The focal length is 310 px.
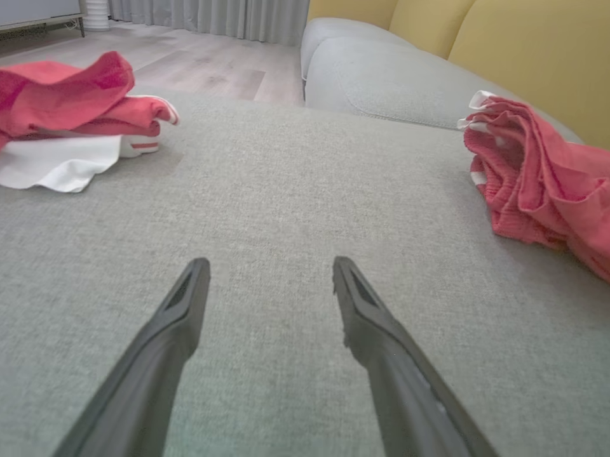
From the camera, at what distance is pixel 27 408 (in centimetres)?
10.5

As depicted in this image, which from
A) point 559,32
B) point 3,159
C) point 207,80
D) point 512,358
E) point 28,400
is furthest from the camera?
point 207,80

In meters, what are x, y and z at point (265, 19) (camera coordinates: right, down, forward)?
(-0.402, -2.112, 3.169)

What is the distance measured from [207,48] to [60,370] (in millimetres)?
2982

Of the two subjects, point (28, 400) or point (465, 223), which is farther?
point (465, 223)

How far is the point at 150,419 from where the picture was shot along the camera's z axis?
0.187 ft

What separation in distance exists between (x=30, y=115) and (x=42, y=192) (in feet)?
0.16

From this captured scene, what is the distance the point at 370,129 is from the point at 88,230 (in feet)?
0.98

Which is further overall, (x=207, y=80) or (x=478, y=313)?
(x=207, y=80)

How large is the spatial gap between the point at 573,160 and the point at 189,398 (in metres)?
0.25

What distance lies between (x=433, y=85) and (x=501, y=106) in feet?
1.90

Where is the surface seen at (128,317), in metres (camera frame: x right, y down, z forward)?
(-0.083, 0.042, 0.137)

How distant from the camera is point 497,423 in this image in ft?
0.46

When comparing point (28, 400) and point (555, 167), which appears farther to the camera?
point (555, 167)

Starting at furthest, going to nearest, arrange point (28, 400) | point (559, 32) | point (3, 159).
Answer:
point (559, 32), point (3, 159), point (28, 400)

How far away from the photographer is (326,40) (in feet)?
4.62

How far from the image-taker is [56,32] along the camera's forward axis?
88.97 inches

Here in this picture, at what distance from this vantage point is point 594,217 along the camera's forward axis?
18.1 centimetres

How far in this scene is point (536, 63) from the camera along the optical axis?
3.136 ft

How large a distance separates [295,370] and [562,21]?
47.58 inches

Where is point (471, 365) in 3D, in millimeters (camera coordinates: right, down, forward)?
(80, 66, 155)

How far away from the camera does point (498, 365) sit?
157 mm

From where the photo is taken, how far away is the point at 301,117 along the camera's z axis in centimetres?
36.4
